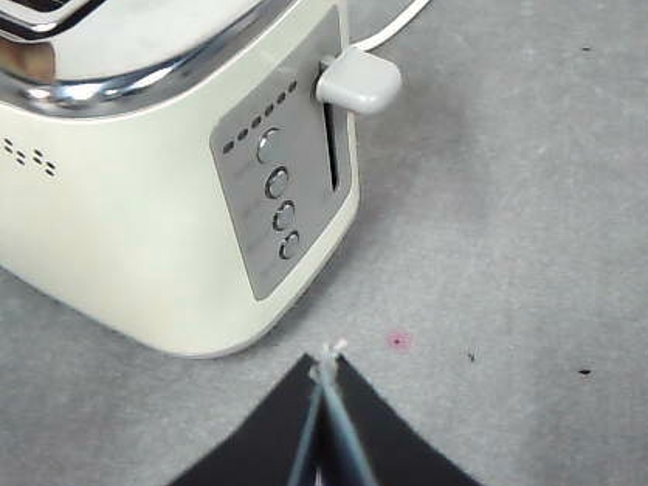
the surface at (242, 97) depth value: 24 cm
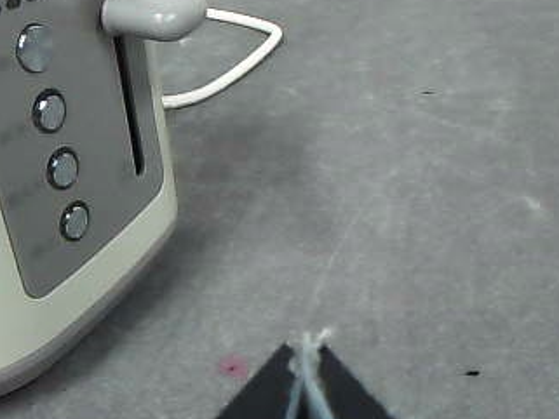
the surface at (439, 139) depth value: 44 cm
